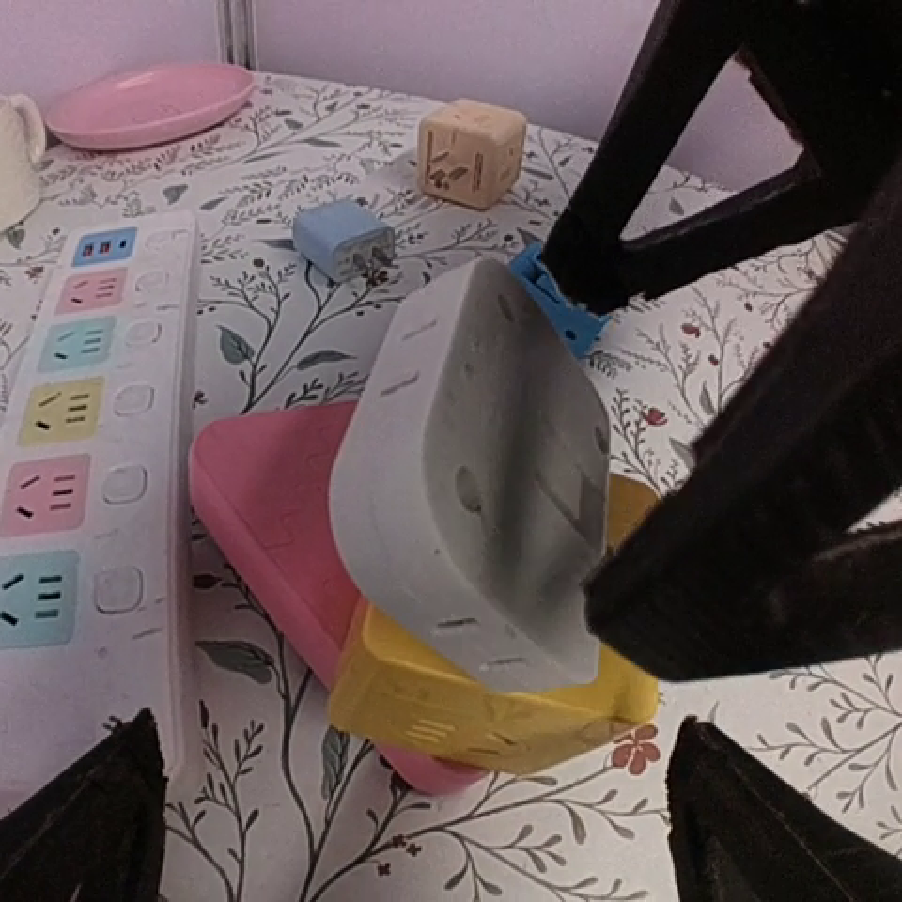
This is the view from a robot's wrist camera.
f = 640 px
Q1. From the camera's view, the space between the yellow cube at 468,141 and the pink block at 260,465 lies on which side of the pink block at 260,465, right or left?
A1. right

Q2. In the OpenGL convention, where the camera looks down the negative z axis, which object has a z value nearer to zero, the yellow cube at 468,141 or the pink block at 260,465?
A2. the pink block

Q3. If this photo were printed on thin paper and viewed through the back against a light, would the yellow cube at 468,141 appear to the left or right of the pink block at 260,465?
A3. left

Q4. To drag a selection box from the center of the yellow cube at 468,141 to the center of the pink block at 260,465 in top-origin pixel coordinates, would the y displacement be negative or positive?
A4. positive

